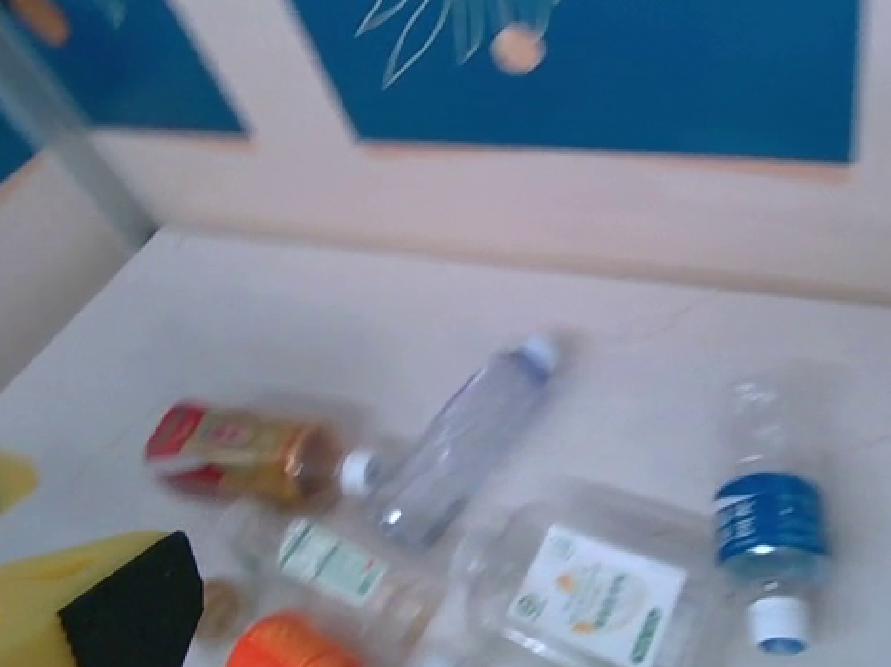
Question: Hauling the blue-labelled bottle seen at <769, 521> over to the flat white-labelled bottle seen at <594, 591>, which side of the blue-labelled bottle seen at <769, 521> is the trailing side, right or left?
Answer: right

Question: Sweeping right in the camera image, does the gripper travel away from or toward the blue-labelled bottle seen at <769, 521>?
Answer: toward

